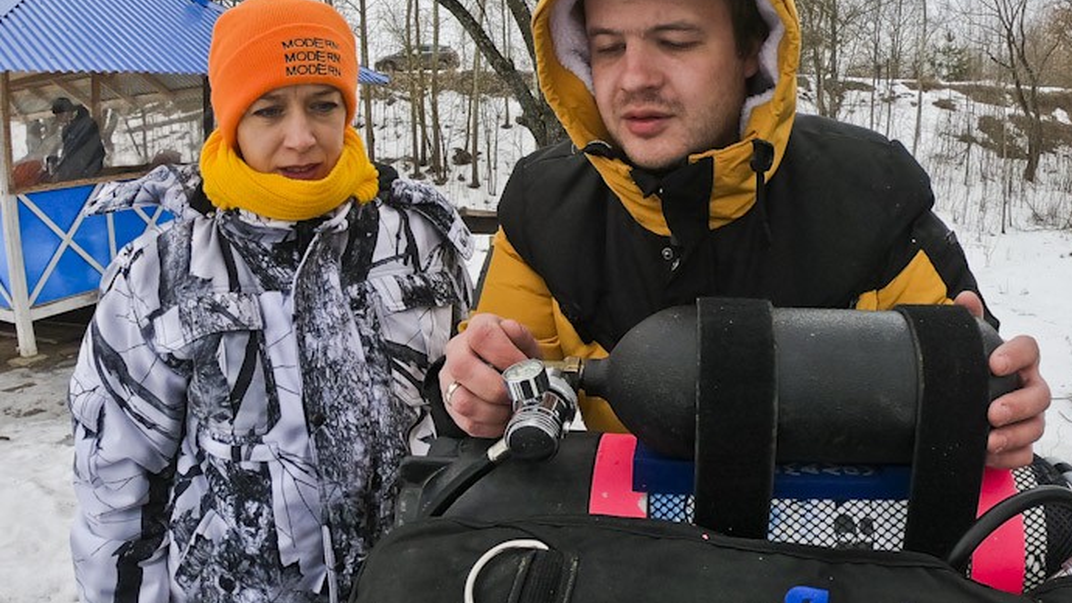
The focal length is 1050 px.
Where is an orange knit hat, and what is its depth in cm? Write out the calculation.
Pixel: (278, 55)
Endpoints: (207, 75), (351, 33)
Size in the image = sqrt((351 - 207)^2 + (75 - 33)^2) = 150 px
Real size: about 21.0 cm
Distance = focal length * real size / size in the image = 1050 * 21.0 / 150 = 147.0 cm
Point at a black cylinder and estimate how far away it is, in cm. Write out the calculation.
Pixel: (814, 384)
Endpoints: (581, 381), (1013, 387)
Size in the image = sqrt((1013 - 581)^2 + (387 - 381)^2) = 432 px
Real size: about 32.4 cm
Distance = focal length * real size / size in the image = 1050 * 32.4 / 432 = 78.8 cm
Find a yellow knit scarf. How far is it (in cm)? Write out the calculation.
Pixel: (281, 188)
Endpoints: (204, 182), (378, 184)
Size in the image = sqrt((378 - 204)^2 + (184 - 182)^2) = 174 px
Real size: about 23.4 cm
Distance = focal length * real size / size in the image = 1050 * 23.4 / 174 = 141.2 cm
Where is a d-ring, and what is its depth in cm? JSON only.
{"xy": [474, 577], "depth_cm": 72.7}
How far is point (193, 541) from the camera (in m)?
1.396
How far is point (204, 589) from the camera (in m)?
1.403
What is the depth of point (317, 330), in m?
1.424
